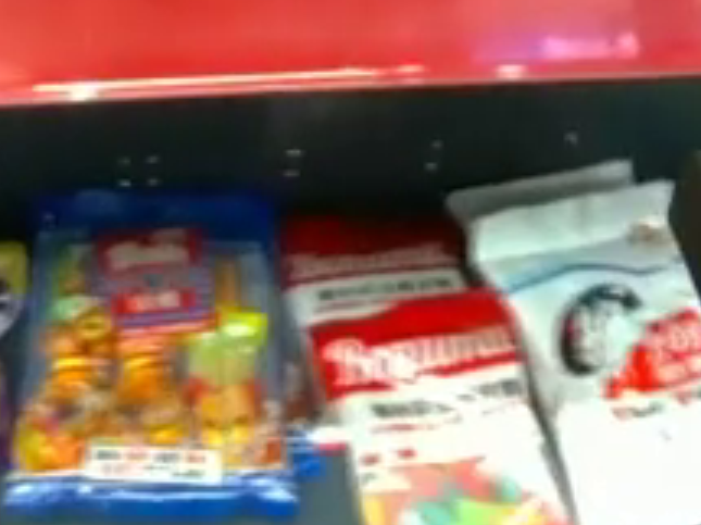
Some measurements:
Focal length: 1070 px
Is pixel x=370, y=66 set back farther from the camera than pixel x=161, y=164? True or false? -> false
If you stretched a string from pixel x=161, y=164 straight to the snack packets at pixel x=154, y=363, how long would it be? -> 6.2 in
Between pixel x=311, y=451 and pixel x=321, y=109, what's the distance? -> 9.2 in
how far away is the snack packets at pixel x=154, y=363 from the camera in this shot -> 25.2 in
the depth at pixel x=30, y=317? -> 25.7 in
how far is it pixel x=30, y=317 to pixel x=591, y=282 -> 13.8 in
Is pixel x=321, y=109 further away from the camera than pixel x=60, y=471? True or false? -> true
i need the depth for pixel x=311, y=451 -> 25.2 in
